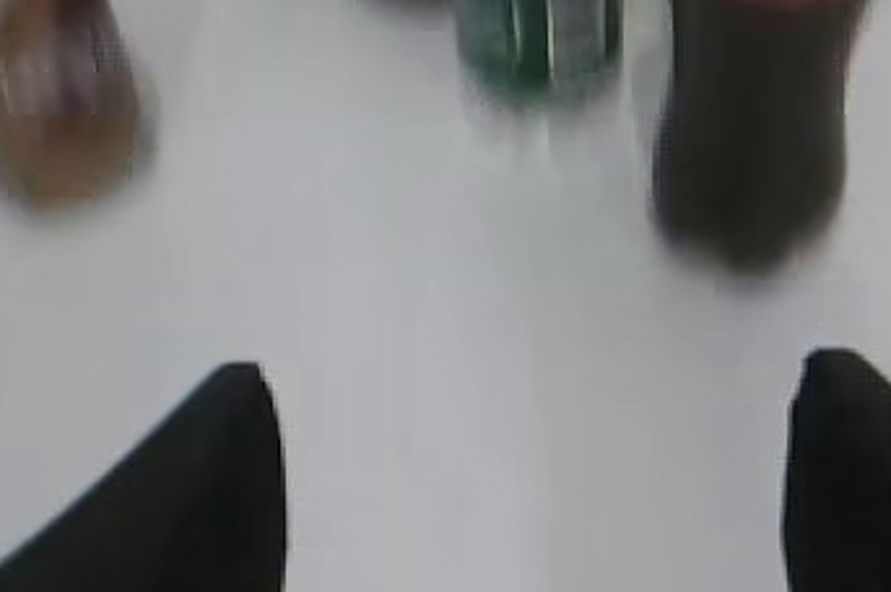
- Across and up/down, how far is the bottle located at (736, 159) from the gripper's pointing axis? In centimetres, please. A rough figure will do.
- The gripper should go 7 centimetres to the right and 10 centimetres down.
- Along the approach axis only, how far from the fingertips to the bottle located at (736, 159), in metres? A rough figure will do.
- 0.32 metres or so.
